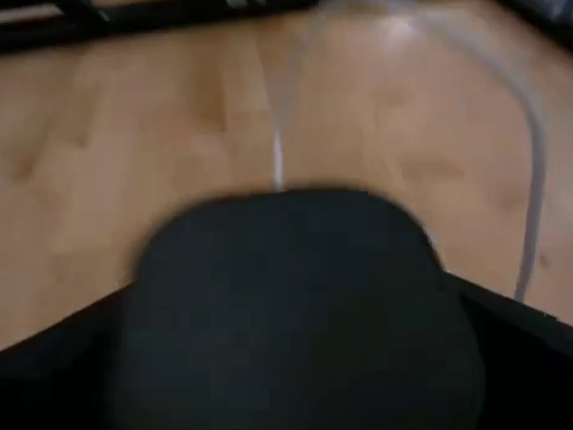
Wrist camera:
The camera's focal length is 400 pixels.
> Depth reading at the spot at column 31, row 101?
Roughly 405 millimeters
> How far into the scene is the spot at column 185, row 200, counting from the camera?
Roughly 291 millimeters
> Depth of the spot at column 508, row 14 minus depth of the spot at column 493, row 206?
Roughly 209 millimeters
